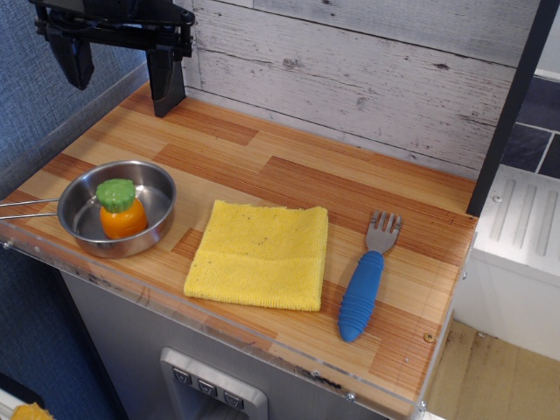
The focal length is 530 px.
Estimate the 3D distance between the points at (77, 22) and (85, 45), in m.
0.03
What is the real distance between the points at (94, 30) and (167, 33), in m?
0.05
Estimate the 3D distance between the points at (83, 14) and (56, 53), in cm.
3.9
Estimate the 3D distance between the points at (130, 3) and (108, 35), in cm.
3.2
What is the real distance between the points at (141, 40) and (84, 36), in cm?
3.7
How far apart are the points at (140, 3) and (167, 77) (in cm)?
4.9
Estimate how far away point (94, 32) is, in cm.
34.4
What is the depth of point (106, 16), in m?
0.33
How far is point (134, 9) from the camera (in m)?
0.33
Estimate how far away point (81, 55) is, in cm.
36.4
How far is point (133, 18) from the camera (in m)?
0.33
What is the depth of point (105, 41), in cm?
34.9
